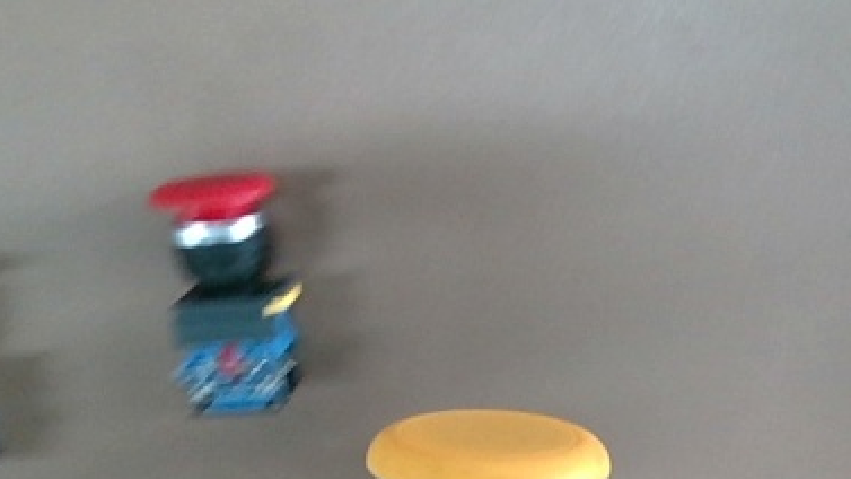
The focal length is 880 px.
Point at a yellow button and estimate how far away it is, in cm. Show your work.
Location: (490, 466)
Endpoints: (369, 466), (608, 466)
Apparent size = 608 - 369 = 239 px
Real size ≈ 4.3 cm
Depth = focal length × real size / apparent size = 880 × 4.3 / 239 = 15.8 cm
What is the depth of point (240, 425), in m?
0.334
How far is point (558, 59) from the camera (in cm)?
29.7
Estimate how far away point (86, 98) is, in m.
0.297
